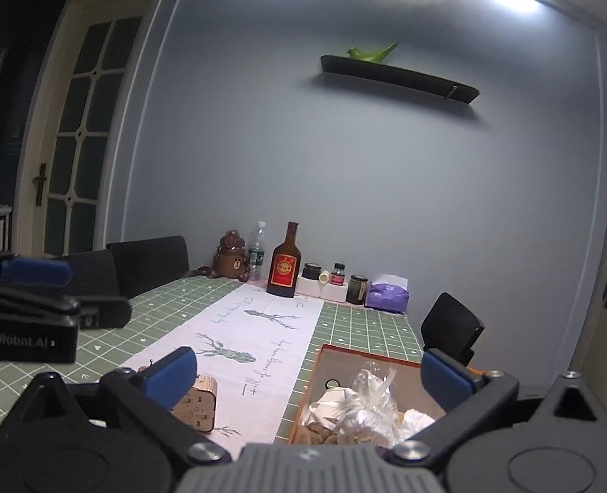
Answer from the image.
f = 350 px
Estimate the true distance between the white crumpled bag at pixel (x=413, y=420) and the surface at (x=162, y=2). Tell me briefly. Answer: 1.93 meters
Now determine: the surface at (x=75, y=186) or the small wooden box at pixel (x=199, y=401), which is farther from the camera? Tell me briefly. Answer: the surface at (x=75, y=186)
At what distance from the camera does the surface at (x=162, y=2) appear? Tell me briefly. Answer: Approximately 1.33 meters.
i need the depth for the white crumpled bag at pixel (x=413, y=420)
Answer in a sentence. Answer: It's about 0.36 meters away.
Check the photo: how much farther is the surface at (x=154, y=208) than the surface at (x=354, y=68)? Answer in a sentence. Answer: Depth difference is 0.24 meters.
